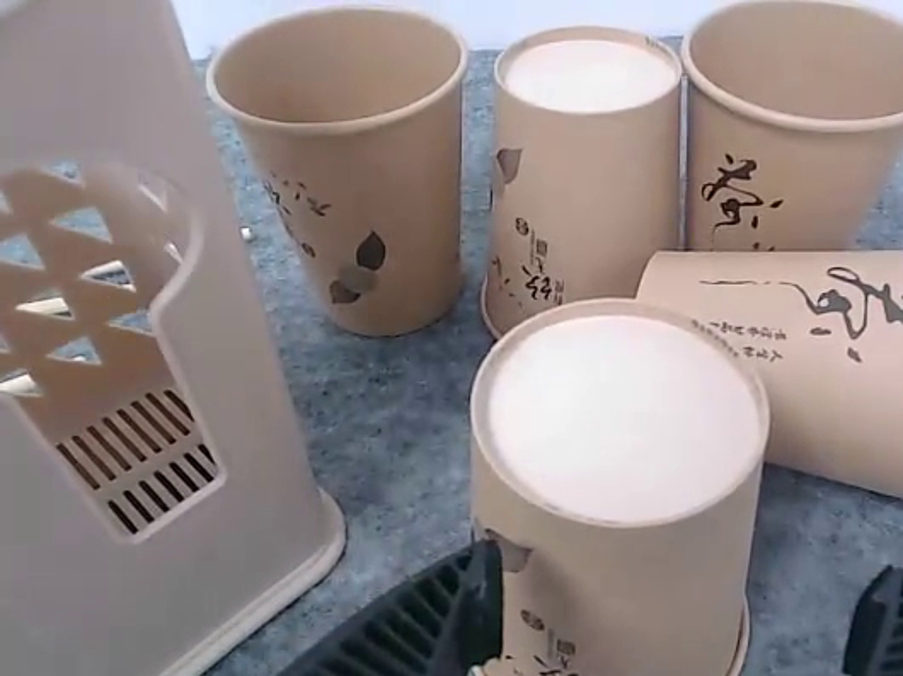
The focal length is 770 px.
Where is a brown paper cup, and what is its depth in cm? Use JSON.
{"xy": [343, 97], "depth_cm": 25.4}
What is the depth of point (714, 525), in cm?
13.5
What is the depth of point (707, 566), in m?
0.144
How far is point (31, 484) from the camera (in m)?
0.130
